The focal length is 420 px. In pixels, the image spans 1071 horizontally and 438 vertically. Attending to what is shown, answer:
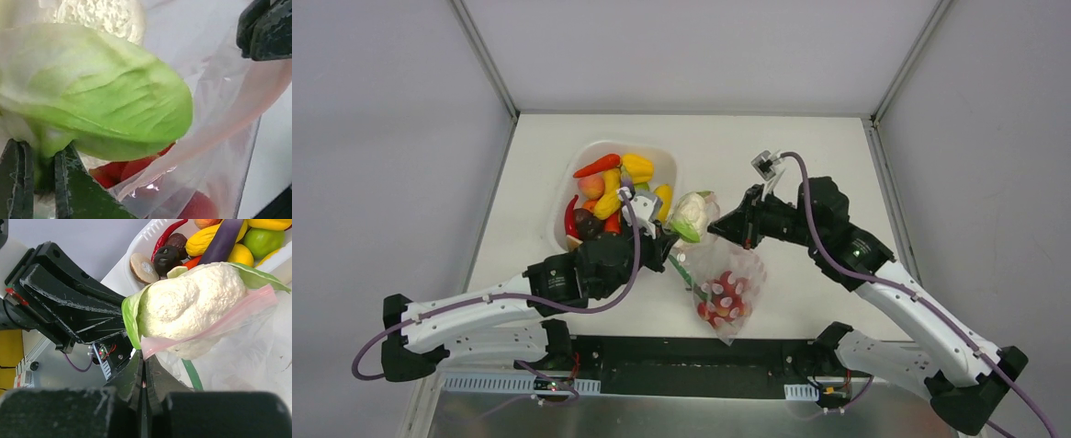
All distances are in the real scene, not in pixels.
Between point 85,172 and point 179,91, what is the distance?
39 mm

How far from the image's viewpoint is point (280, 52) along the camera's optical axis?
14.0 centimetres

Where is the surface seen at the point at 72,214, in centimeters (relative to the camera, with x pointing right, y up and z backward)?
(-1.4, -2.0, -7.9)

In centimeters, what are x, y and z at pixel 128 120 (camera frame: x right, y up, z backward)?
(-0.5, -0.3, -11.9)

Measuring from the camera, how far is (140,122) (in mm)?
121

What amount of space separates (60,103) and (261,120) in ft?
1.433

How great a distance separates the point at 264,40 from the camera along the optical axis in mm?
137

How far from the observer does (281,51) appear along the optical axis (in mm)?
139

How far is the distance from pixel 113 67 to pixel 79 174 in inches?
1.20

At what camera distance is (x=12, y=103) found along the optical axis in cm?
11.5

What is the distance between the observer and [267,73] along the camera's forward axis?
0.165 metres

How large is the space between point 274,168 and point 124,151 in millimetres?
412

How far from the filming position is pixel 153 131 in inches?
4.87

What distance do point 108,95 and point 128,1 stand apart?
0.116ft

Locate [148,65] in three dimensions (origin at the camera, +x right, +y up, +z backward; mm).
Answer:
(0, 12, -121)

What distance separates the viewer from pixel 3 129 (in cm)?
12.3

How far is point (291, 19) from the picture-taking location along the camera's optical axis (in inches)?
5.27
